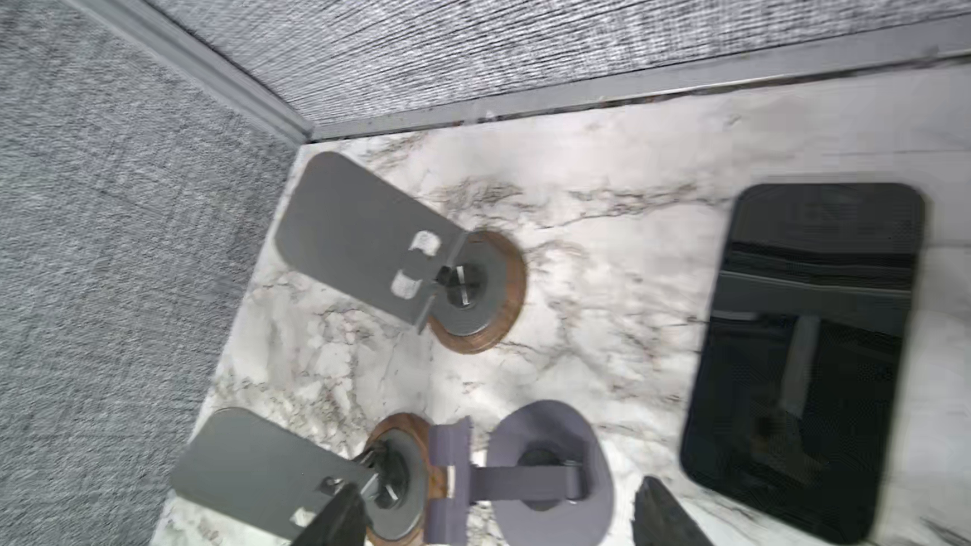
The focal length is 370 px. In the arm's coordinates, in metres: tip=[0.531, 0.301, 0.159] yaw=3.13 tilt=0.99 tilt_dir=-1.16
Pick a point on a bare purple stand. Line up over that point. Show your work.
Bare purple stand: at (544, 527)
Spot straight below the gripper: (617, 478)
Error right in the image ≈ -0.046 m
Error up in the image ≈ -0.025 m
Image right, in the arm's axes = (cos(yaw), sin(yaw)) = (cos(3.13), sin(3.13)) = (-1.000, 0.012)
Image up, in the arm's axes = (-sin(yaw), cos(yaw)) = (-0.012, -1.000)
Move = error right × image right + error up × image up = -0.046 × (-1.000, 0.012) + (-0.025) × (-0.012, -1.000) = (0.046, 0.024) m
New position = tip + move = (0.531, 0.301) + (0.046, 0.024) = (0.577, 0.325) m
Length of the move = √(0.046² + 0.024²) = 0.052 m
Lined up to begin with (within 0.02 m)? 0.052 ≥ 0.02, so no
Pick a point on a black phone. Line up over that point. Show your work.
Black phone: at (805, 365)
Spot straight below the gripper: (617, 478)
Error right in the image ≈ 0.092 m
Error up in the image ≈ 0.046 m
Image right, in the arm's axes = (cos(yaw), sin(yaw)) = (cos(3.13), sin(3.13)) = (-1.000, 0.012)
Image up, in the arm's axes = (-sin(yaw), cos(yaw)) = (-0.012, -1.000)
Move = error right × image right + error up × image up = 0.092 × (-1.000, 0.012) + 0.046 × (-0.012, -1.000) = (-0.093, -0.045) m
New position = tip + move = (0.531, 0.301) + (-0.093, -0.045) = (0.438, 0.256) m
Length of the move = √((-0.093)² + (-0.045)²) = 0.103 m
Lined up to begin with (within 0.02 m)? 0.103 ≥ 0.02, so no
